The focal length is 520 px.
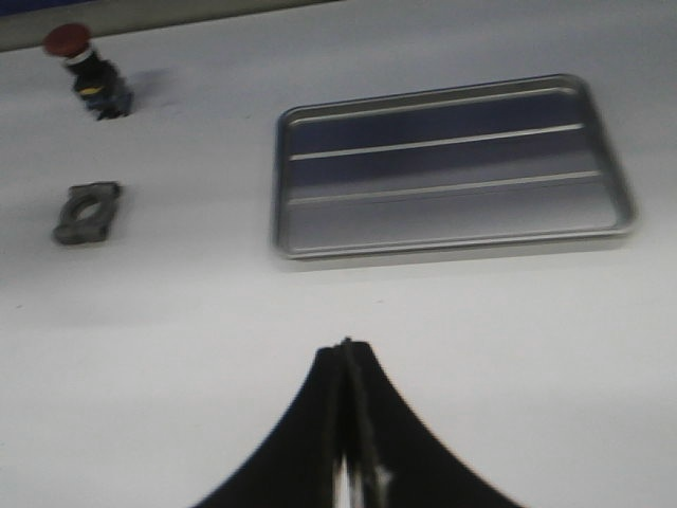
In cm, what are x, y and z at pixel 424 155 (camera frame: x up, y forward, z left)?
(6.4, 38.6, -6.6)

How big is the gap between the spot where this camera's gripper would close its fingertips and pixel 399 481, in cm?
5.1

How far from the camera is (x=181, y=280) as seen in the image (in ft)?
1.19

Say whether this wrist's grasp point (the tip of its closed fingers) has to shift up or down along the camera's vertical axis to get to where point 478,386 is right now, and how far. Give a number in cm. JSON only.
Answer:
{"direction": "down", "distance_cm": 4.9}

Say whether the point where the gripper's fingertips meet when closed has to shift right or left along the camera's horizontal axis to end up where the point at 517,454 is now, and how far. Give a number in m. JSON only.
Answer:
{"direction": "right", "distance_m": 0.091}

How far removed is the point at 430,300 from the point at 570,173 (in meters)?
0.14

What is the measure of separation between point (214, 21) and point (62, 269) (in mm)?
290

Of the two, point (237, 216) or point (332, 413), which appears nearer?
point (332, 413)

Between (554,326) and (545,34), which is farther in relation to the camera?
(545,34)

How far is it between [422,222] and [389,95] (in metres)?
0.12

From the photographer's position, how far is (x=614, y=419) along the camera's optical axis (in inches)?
10.71

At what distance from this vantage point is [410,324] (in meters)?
0.32

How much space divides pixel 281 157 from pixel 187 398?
18.9cm

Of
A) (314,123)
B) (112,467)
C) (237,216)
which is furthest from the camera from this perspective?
(314,123)

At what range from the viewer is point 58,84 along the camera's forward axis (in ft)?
1.67

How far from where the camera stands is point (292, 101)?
445mm

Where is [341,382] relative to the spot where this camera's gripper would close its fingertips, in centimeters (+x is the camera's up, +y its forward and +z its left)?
(0.7, -2.3, 0.2)

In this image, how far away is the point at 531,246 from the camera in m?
0.33

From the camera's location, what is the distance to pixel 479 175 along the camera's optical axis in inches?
14.50

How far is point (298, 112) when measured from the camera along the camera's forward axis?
42.4cm

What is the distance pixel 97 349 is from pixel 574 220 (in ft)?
1.05

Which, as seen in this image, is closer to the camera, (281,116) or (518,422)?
(518,422)

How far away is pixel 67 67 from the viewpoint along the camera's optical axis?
1.409 ft

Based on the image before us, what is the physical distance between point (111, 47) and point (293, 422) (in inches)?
21.46

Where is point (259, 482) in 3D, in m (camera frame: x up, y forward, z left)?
(-0.031, 0.067, 0.010)

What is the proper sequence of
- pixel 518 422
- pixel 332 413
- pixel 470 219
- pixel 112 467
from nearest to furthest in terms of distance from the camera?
pixel 332 413 → pixel 518 422 → pixel 112 467 → pixel 470 219

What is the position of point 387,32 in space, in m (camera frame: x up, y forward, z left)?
(0.190, 0.475, -0.047)
